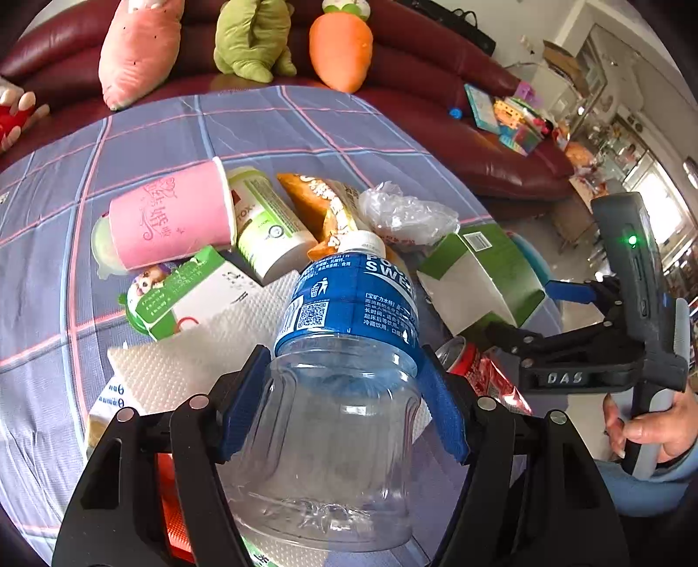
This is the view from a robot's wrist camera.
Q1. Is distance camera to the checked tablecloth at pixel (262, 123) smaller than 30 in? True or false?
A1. true

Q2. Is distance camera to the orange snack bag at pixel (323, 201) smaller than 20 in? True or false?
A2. true

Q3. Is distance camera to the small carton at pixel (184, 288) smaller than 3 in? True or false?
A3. false

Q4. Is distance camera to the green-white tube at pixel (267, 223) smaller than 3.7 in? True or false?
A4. false

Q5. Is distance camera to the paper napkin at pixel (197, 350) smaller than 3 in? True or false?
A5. false

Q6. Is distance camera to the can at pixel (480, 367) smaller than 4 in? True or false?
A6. false

